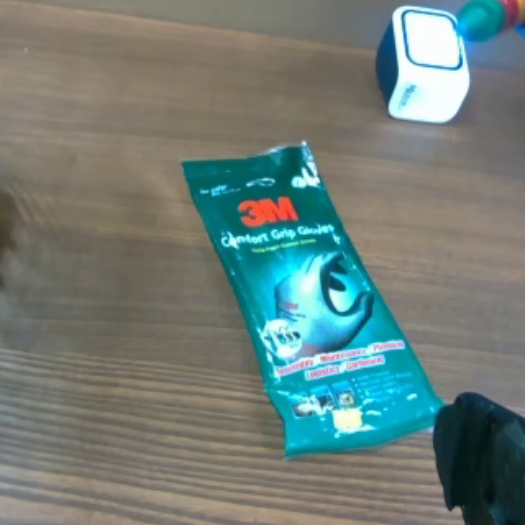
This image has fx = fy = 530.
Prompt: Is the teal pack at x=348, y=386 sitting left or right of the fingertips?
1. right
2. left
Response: 1. right

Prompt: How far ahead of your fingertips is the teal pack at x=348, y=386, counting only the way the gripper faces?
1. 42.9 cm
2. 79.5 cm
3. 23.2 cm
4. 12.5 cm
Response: 3. 23.2 cm

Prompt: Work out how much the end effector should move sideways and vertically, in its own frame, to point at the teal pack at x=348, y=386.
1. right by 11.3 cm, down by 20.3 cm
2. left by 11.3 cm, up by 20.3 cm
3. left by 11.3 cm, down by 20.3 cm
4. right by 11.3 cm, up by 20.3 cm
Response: 1. right by 11.3 cm, down by 20.3 cm

